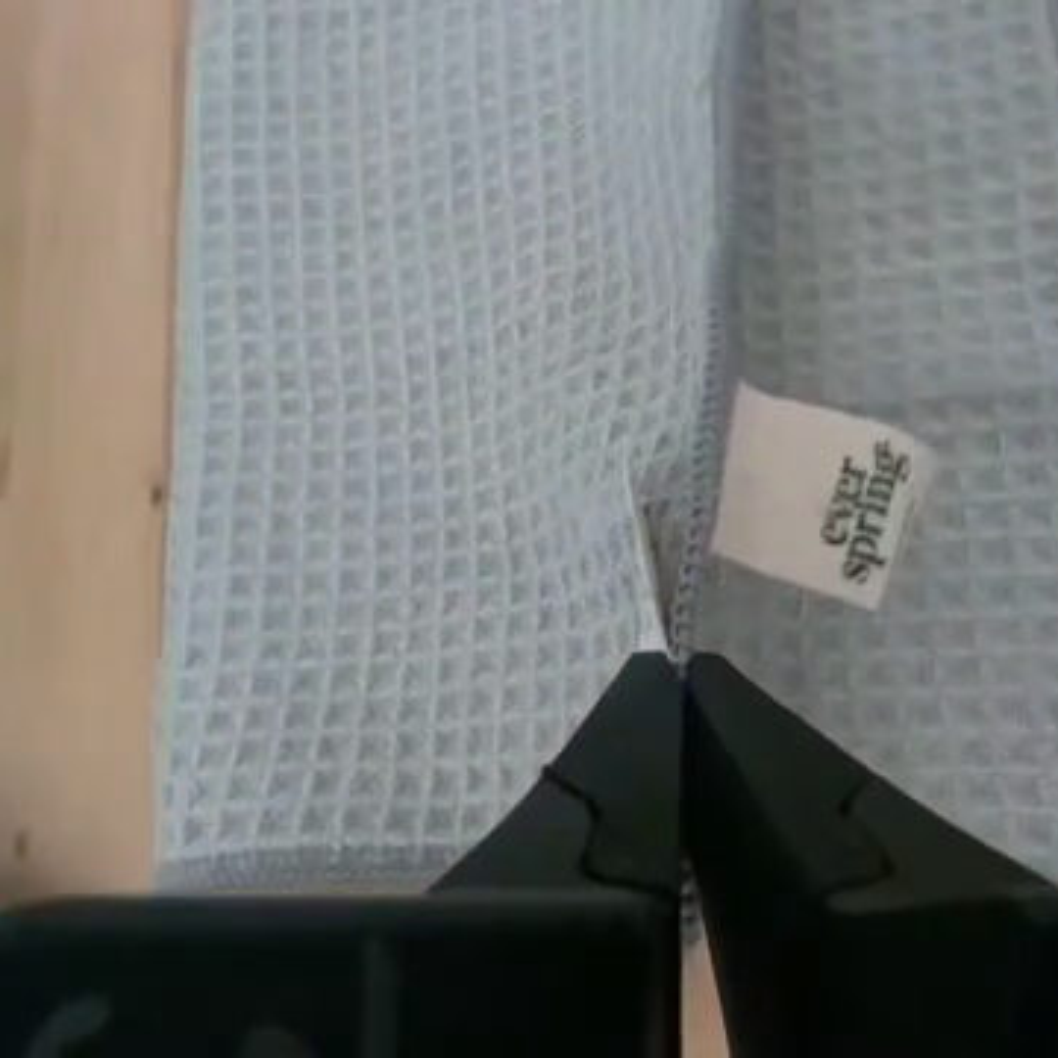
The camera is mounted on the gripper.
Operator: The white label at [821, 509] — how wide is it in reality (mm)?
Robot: Close to 33 mm.
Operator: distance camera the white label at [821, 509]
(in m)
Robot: Roughly 0.168 m.
